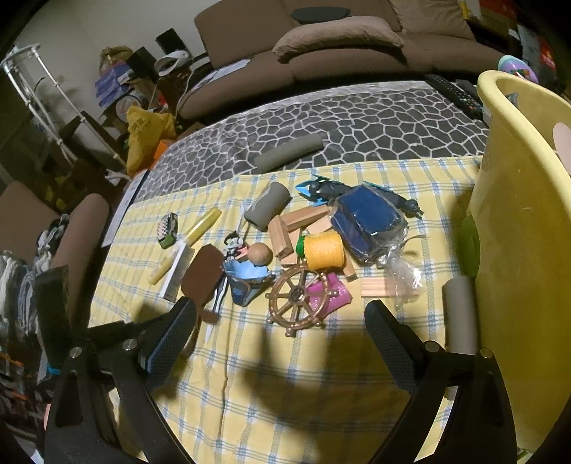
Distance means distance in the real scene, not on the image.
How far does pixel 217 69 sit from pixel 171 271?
4.333ft

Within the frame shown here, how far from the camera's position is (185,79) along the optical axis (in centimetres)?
92.3

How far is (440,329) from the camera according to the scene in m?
0.13

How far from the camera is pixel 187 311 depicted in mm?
94

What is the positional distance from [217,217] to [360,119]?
27.2cm

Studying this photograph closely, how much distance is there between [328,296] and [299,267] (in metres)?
0.05

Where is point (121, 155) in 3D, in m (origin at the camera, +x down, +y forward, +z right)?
(-0.486, 0.989, -0.940)

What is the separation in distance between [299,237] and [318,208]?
4.2 centimetres

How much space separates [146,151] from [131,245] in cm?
78.6

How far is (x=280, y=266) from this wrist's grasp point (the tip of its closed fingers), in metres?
0.09

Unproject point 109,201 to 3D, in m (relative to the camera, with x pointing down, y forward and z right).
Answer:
(-0.157, 0.749, -0.755)

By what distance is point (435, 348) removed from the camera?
6.2cm

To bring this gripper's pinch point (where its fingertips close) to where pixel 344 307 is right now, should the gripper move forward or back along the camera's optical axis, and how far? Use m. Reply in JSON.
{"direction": "forward", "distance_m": 0.049}

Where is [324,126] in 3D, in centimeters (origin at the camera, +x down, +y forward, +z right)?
(-18.2, 32.6, 7.2)

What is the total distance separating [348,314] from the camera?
0.17 meters

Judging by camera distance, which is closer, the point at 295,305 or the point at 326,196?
the point at 295,305

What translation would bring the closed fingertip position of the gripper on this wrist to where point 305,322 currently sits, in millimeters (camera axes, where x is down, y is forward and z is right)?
(34, 42, 20)

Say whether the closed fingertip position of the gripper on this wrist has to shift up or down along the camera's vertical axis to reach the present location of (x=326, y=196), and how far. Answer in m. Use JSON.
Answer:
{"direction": "up", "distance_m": 0.079}

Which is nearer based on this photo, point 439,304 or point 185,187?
point 439,304

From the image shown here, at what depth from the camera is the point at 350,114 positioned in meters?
0.32

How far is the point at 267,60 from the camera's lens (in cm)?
77.1

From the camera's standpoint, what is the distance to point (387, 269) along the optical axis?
17.1cm

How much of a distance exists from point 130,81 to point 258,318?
6.012ft

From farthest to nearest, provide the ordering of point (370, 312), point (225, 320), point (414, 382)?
1. point (225, 320)
2. point (370, 312)
3. point (414, 382)

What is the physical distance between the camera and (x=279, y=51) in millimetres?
660

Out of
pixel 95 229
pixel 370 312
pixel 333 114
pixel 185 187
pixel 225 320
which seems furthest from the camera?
pixel 95 229

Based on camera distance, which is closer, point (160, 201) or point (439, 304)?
point (439, 304)
